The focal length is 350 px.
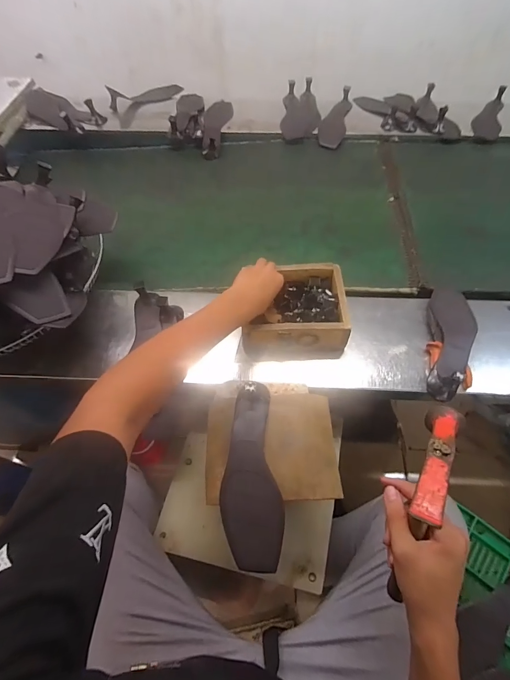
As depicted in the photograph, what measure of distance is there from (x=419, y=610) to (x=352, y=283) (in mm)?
556

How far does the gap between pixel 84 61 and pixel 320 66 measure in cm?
107.1

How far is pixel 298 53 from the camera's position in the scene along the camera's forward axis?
5.066 ft

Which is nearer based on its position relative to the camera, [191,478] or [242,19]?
[191,478]

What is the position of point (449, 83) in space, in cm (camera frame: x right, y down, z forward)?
(87.6, -115.1, 158.7)

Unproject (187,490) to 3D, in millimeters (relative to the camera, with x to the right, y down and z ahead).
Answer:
(-119, 264, 609)

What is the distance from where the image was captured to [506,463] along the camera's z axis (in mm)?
1123

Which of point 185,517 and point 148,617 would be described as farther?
point 185,517

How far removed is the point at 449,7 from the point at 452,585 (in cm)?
201.0

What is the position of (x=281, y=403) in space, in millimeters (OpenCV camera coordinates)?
(40, 95, 523)

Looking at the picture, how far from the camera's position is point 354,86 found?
161.6cm

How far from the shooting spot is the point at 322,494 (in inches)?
18.30

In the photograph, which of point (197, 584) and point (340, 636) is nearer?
point (340, 636)

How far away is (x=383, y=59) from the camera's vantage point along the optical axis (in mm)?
1543

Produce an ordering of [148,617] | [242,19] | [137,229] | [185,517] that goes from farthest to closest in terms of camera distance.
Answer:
[242,19], [137,229], [185,517], [148,617]

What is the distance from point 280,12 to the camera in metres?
1.445

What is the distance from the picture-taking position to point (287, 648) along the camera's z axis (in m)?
0.465

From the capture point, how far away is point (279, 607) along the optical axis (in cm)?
104.1

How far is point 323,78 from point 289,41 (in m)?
0.207

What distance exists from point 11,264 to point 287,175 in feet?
2.240

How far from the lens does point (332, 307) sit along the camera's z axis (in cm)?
60.4

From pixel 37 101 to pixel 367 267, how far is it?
1.060m

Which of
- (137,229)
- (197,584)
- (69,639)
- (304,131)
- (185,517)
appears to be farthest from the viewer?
(304,131)
